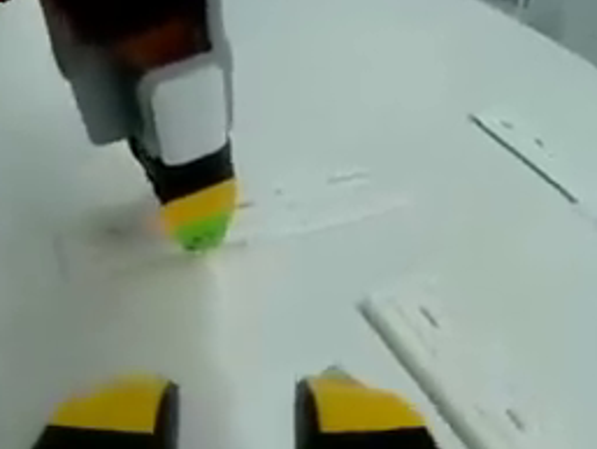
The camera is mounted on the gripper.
(1) Along the viewing direction, how far away is the spot at [554, 124]?
A) 99 millimeters
B) 210 millimeters
C) 958 millimeters
D) 449 millimeters
Solution: D
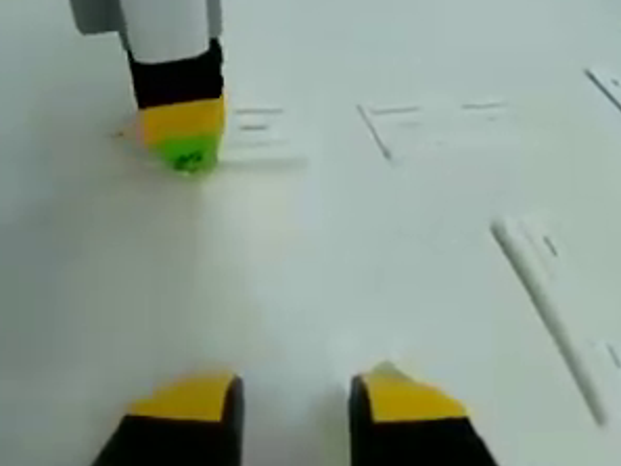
(2) Along the viewing direction, how far away is the spot at [304, 134]?
A) 62 millimeters
B) 198 millimeters
C) 111 millimeters
Solution: B
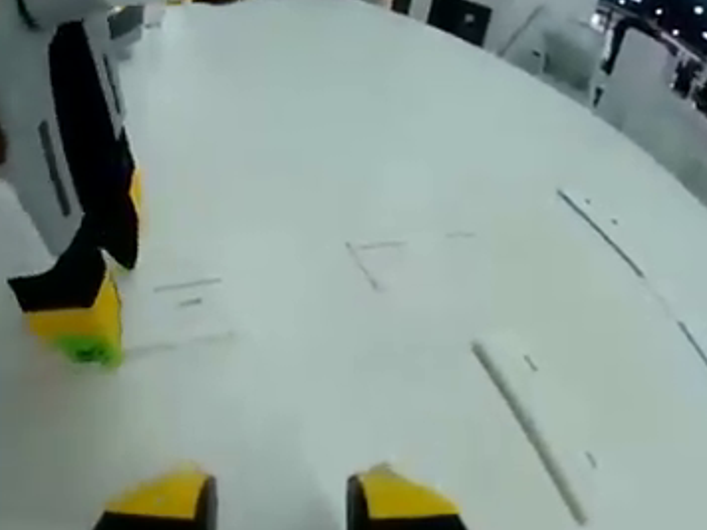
(3) Along the viewing direction, how far away is the spot at [495, 481]?
A) 500 millimeters
B) 145 millimeters
C) 269 millimeters
Solution: B
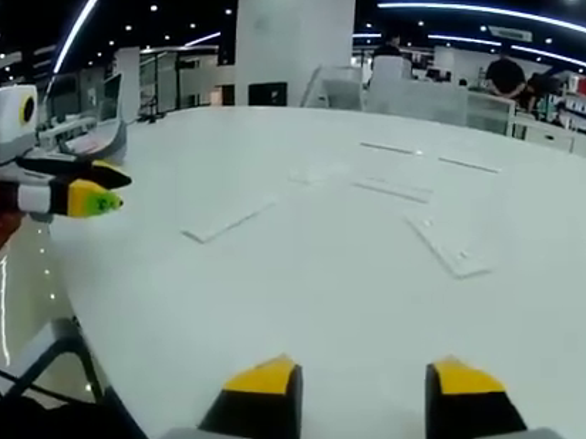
(4) Along the viewing direction, how far away is the spot at [242, 236]?
A) 269 millimeters
B) 77 millimeters
C) 144 millimeters
D) 41 millimeters
Solution: A
